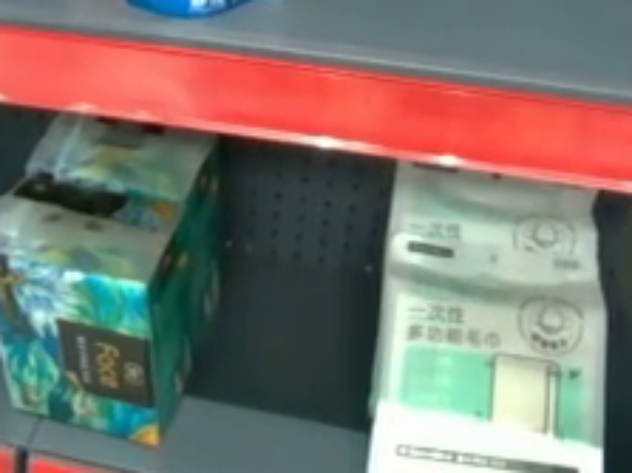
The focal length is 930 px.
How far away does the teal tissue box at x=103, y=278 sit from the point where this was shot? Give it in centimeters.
Roughly 62.8 cm.
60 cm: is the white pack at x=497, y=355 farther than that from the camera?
yep
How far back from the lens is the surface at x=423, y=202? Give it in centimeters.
It's about 80.3 cm away.
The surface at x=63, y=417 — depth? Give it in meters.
0.740 m, roughly.
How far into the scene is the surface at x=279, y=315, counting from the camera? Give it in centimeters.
It's roughly 85.5 cm from the lens.
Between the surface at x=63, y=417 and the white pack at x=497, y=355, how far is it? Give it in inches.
About 13.7 in.
